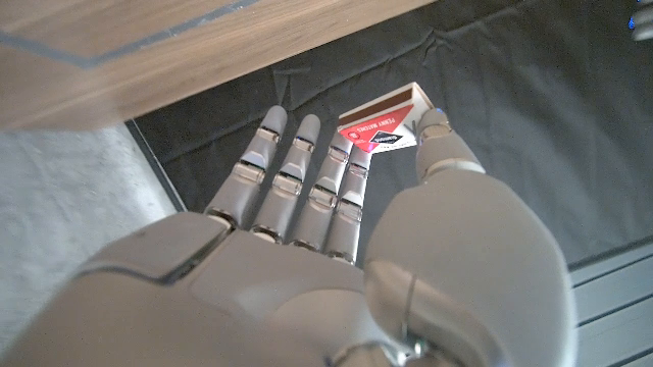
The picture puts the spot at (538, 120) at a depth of 62.9 centimetres.
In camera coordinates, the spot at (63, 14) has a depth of 21.3 centimetres.
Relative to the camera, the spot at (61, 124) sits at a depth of 43.0 centimetres.
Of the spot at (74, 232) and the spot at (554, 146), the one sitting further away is the spot at (554, 146).
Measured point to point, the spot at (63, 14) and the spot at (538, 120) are 92.6 centimetres apart.
